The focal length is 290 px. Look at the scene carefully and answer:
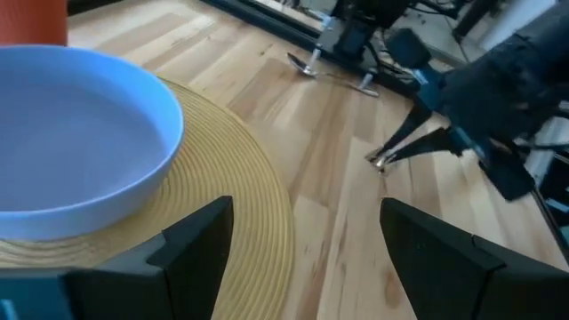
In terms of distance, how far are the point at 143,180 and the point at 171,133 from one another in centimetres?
6.5

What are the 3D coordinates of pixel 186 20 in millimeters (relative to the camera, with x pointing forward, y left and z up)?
(486, 170, 242)

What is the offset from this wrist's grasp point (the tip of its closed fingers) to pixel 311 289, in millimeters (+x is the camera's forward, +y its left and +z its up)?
(130, -11, -87)

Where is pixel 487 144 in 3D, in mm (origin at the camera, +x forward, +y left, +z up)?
(253, -178, 16)

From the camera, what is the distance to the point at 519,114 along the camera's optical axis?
228 millimetres

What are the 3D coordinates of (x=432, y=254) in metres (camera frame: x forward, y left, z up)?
(0.076, -0.039, -0.024)

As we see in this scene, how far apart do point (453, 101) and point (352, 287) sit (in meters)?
0.181

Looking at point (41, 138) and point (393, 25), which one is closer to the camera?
point (41, 138)

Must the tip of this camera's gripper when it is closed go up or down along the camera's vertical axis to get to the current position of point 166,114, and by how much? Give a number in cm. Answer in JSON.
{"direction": "up", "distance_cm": 5.8}

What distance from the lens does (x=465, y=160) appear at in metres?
0.479

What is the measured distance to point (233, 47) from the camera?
18.77 inches

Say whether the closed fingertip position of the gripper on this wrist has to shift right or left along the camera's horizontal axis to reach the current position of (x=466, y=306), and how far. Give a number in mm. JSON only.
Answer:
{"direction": "right", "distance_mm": 30}

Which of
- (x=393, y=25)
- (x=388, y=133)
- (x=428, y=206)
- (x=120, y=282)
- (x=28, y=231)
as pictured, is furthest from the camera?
(x=393, y=25)

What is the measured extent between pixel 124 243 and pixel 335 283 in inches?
6.87

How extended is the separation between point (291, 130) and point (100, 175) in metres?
0.221

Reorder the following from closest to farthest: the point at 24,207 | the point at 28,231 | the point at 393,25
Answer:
the point at 28,231 → the point at 24,207 → the point at 393,25

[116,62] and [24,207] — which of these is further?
[116,62]

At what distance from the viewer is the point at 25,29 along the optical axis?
240 millimetres

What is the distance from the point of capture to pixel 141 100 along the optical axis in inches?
9.49

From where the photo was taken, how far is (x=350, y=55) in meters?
0.542

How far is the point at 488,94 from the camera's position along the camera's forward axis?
23.0 cm

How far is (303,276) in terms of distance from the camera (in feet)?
0.802

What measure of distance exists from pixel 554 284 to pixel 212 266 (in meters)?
0.075

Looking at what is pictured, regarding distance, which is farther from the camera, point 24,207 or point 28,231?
point 24,207

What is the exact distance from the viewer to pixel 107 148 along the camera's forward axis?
237 mm

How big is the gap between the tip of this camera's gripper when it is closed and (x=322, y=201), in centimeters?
20.3

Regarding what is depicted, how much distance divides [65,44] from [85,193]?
0.549 ft
